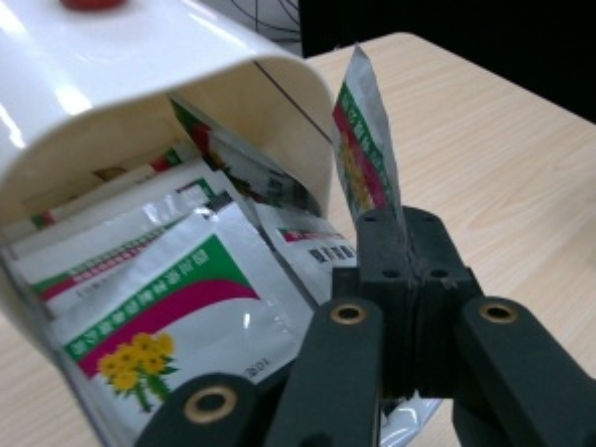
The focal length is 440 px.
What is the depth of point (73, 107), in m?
0.11
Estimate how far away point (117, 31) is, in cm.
14.3
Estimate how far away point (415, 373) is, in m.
0.09
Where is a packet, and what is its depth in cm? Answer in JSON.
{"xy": [202, 313], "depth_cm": 13.0}
